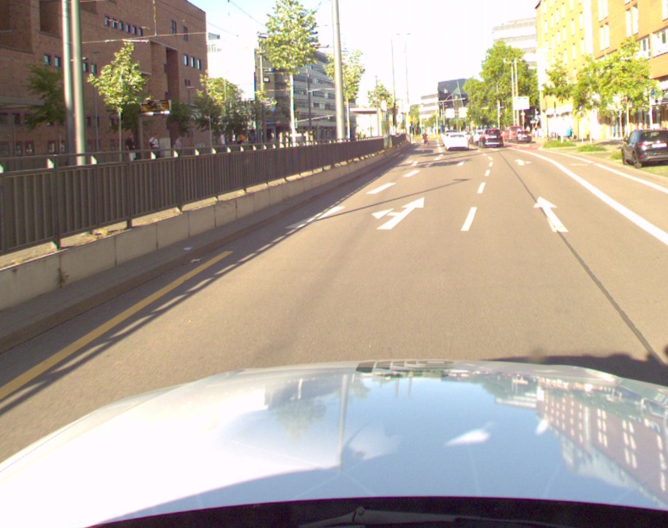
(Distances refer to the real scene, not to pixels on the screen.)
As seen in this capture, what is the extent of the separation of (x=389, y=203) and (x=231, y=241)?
228 inches

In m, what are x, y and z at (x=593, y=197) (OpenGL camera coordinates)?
(6.50, 1.60, -14.30)

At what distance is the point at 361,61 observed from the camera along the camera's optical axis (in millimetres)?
28592

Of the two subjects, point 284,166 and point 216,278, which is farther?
point 284,166

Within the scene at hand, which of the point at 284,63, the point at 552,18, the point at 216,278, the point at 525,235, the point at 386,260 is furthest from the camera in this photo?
the point at 552,18

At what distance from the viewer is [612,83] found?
27.8 metres

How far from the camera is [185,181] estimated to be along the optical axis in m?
9.41

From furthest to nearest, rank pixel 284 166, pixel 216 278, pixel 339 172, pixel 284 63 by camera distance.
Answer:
pixel 339 172
pixel 284 63
pixel 284 166
pixel 216 278

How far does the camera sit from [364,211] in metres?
13.0

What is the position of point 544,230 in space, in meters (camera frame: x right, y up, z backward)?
(3.56, 0.54, -9.80)

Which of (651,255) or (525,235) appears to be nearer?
(651,255)

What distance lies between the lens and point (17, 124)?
42.0 m

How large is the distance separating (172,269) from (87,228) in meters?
1.11

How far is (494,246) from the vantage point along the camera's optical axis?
8.66 m

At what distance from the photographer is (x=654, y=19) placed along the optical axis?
3819 cm

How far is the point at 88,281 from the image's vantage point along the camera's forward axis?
678 cm

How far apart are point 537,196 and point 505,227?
5.09m

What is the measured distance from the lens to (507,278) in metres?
6.74

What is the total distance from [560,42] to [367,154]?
176 ft

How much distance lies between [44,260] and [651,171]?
21.1 m

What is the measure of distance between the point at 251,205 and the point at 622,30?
4573 centimetres

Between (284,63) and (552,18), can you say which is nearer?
(284,63)

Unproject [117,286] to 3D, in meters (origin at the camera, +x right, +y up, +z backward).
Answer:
(-2.19, -0.17, -6.61)
